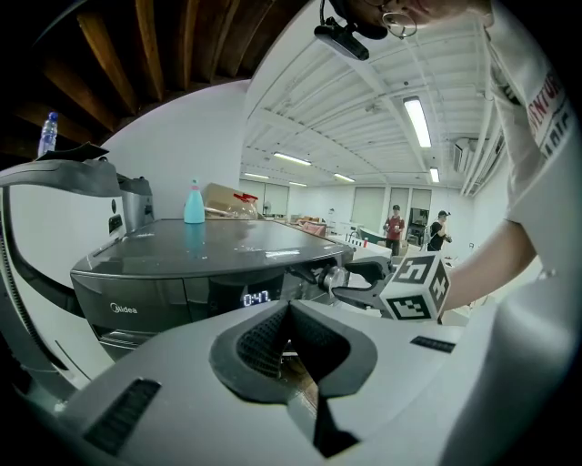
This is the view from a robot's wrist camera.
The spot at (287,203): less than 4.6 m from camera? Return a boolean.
False

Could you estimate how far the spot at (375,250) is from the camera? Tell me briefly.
Close to 2.53 m.

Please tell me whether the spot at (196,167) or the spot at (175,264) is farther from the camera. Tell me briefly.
Looks like the spot at (196,167).

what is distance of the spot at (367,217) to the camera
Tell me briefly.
Roughly 4.67 m from the viewpoint.

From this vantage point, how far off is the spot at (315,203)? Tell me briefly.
It's about 5.46 m away.

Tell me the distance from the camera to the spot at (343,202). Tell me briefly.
It's 4.95 m away.

